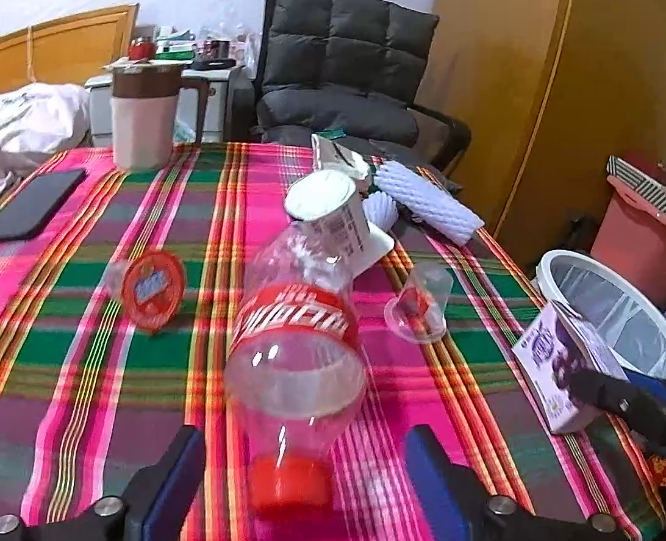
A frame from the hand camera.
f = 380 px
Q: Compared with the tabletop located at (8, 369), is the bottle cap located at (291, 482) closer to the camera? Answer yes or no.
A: Yes
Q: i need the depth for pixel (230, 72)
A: 83.0 centimeters
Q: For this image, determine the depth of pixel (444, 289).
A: 22.7 centimeters
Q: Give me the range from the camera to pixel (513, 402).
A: 20.6 centimeters
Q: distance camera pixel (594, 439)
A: 18.9 centimeters
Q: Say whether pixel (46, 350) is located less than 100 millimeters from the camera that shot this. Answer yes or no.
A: No
